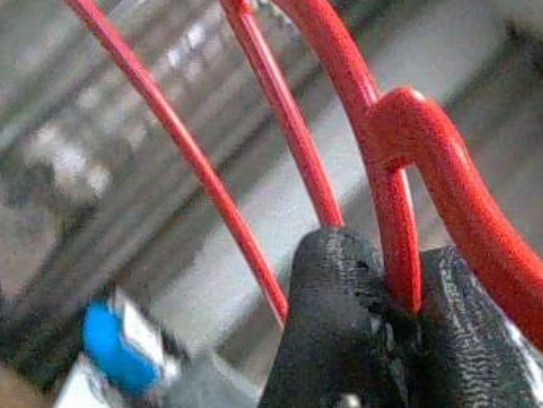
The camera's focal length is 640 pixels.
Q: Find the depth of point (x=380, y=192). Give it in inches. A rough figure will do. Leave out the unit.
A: 3
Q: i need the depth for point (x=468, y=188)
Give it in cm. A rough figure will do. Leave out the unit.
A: 6
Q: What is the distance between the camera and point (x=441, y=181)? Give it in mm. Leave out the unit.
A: 63
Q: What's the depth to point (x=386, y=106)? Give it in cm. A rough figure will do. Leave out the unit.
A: 7
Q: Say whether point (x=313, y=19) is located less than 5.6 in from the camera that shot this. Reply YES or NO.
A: YES
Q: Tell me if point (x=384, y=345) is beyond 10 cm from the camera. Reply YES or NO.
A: NO
